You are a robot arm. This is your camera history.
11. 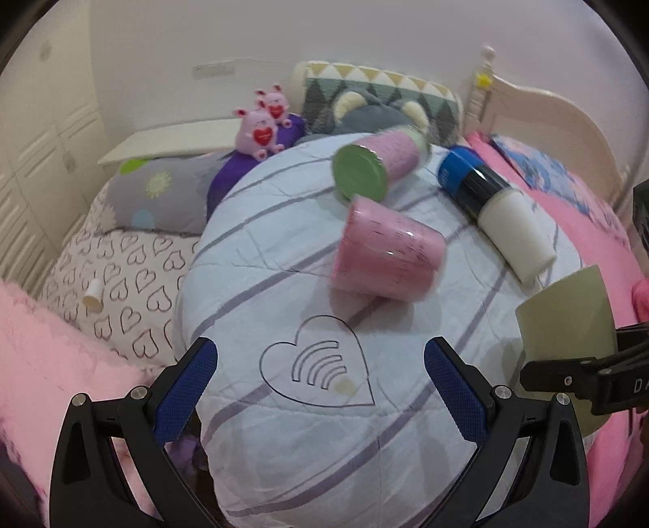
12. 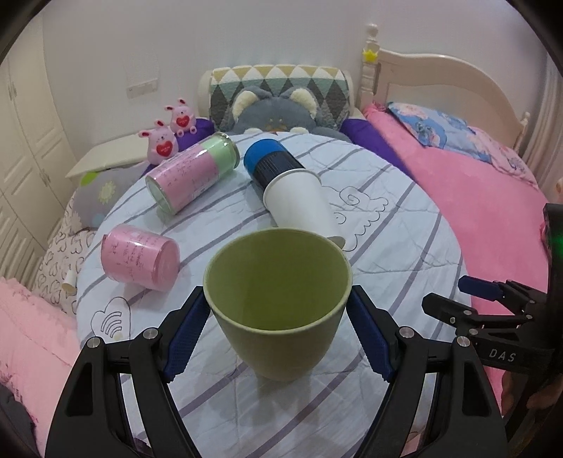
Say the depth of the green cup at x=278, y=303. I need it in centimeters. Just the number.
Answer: 15.2
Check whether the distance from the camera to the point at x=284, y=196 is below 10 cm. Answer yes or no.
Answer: no
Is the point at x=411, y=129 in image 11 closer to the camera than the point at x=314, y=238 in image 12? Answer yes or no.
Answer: no
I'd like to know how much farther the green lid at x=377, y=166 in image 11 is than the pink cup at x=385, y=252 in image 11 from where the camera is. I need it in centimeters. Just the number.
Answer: 7.0
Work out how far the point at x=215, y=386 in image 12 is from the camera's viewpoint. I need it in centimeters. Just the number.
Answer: 14.5
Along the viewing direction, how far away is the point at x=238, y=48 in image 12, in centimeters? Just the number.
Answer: 81.1
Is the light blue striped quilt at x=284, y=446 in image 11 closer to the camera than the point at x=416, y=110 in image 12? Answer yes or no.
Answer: yes
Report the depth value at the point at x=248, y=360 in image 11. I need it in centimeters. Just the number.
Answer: 14.1
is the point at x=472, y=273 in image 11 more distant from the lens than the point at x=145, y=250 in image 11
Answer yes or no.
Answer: no
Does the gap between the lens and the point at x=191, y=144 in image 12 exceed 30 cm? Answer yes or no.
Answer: yes
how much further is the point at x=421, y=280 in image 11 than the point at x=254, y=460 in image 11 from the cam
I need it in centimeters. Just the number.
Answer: 4.1
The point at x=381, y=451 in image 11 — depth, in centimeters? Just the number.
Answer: 11.0
